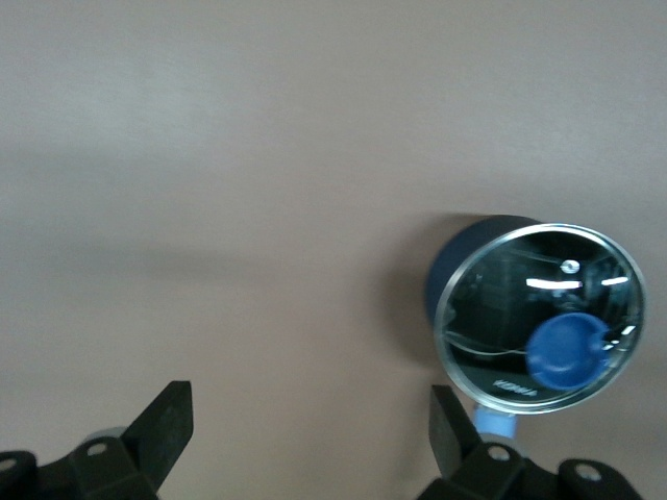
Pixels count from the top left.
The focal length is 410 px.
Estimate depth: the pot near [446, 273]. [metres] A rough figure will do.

approximately 0.35 m

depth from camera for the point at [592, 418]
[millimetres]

approximately 452 mm

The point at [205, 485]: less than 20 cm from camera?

nope

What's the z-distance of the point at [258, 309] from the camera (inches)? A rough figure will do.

approximately 17 in

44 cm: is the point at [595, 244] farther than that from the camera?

nope

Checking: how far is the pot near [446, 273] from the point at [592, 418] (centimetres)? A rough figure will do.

approximately 28 cm

